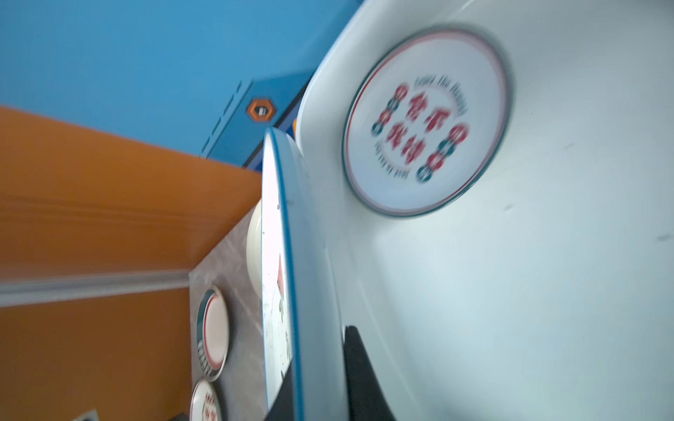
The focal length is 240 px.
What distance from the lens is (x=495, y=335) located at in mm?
216

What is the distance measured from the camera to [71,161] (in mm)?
348

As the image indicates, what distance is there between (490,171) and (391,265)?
0.143 m

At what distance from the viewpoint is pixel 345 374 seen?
68 mm

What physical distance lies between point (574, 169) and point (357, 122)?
22.3 cm

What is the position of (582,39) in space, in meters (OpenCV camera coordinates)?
(0.213, -0.129, 0.199)

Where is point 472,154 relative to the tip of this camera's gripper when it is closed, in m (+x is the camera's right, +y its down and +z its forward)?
(0.129, -0.091, 0.117)

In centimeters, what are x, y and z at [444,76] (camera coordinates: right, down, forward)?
(11.9, -12.3, 24.4)

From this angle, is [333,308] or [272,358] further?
[272,358]

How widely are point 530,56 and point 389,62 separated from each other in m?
0.140

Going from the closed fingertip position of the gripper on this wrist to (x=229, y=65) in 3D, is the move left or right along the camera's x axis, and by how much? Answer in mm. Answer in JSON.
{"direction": "left", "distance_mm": 123}

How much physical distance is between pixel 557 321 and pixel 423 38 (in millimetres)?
281

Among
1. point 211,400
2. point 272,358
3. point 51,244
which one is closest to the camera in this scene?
point 272,358

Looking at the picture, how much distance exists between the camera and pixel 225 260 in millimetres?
634

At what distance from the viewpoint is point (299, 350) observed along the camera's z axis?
2.36 inches

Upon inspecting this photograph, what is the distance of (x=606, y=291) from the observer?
6.84 inches

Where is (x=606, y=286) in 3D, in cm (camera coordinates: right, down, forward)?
(20.4, 5.7, 17.4)

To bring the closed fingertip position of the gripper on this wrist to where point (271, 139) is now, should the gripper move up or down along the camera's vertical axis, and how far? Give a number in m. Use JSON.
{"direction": "up", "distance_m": 0.077}

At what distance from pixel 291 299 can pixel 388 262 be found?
24.8 centimetres

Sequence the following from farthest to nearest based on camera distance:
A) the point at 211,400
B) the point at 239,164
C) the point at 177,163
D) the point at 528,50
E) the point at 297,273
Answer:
1. the point at 211,400
2. the point at 239,164
3. the point at 177,163
4. the point at 528,50
5. the point at 297,273

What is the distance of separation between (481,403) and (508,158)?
21.4cm

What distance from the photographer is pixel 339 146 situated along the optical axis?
34.0cm

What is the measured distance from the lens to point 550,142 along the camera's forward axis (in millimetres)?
205

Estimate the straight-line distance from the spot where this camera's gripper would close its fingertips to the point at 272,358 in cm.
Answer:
13.6

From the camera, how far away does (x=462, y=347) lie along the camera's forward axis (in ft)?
0.762

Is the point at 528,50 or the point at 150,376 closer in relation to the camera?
the point at 528,50

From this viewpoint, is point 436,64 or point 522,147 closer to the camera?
point 522,147
